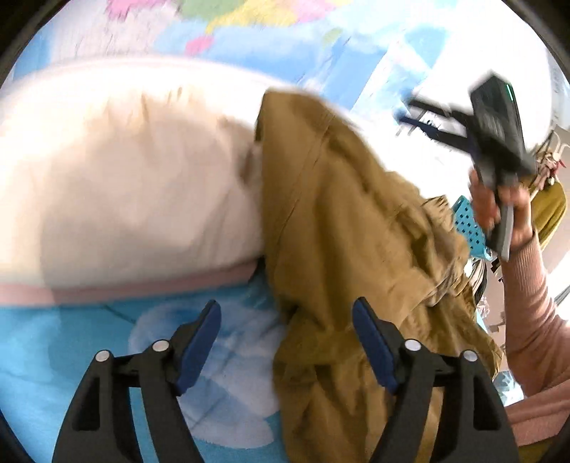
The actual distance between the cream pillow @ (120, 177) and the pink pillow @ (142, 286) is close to 80 millimetres.
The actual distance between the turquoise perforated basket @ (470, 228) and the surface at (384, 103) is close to 749 millimetres.
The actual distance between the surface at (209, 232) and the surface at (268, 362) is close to 115 millimetres.
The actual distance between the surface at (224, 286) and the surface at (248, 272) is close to 26 millimetres.
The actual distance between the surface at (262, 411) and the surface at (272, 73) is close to 396 millimetres.
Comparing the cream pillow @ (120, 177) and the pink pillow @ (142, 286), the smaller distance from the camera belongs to the cream pillow.
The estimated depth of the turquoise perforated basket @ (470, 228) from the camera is 710 millimetres.
